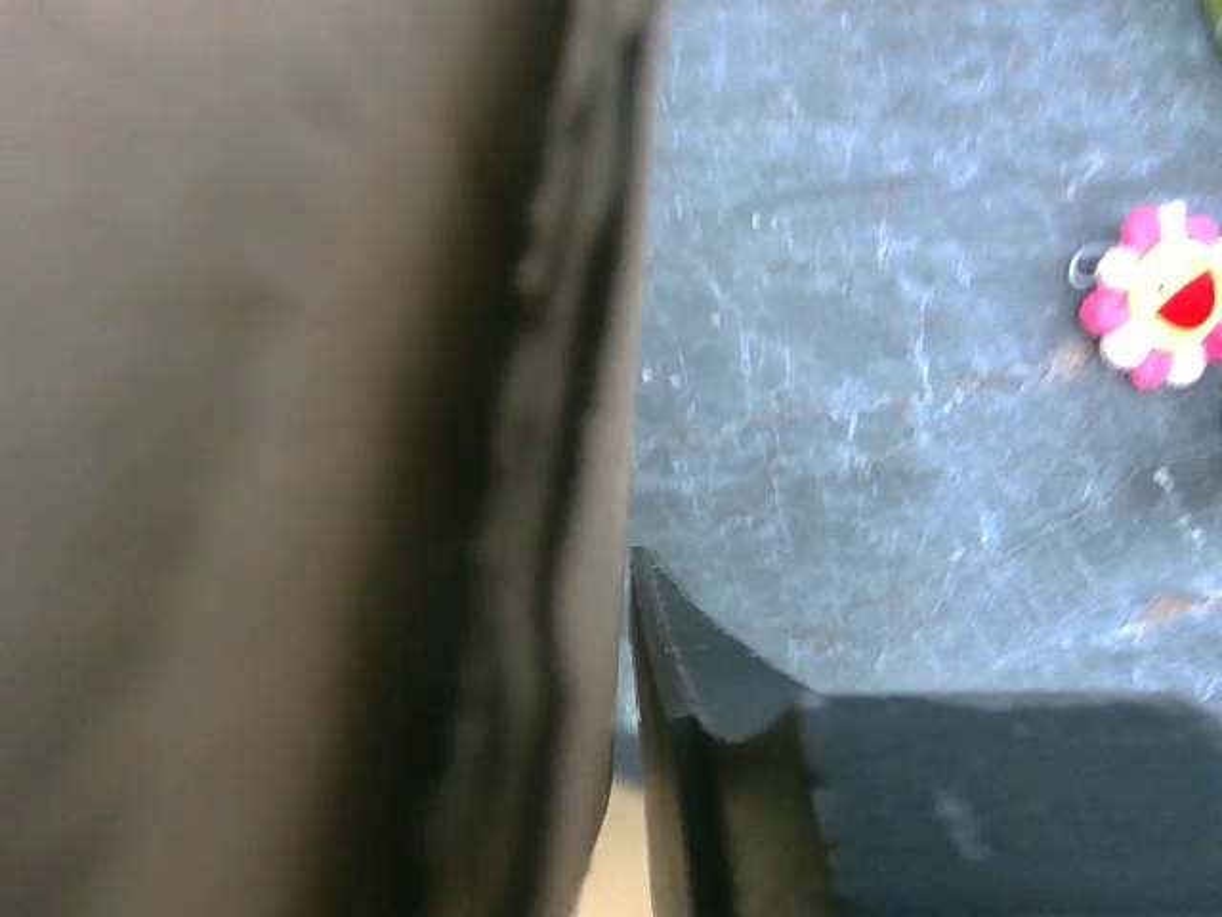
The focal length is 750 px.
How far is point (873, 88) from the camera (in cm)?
30.7
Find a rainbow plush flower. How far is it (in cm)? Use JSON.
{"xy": [1152, 314], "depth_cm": 27.7}
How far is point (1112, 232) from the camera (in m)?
0.304
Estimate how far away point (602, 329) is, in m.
0.281
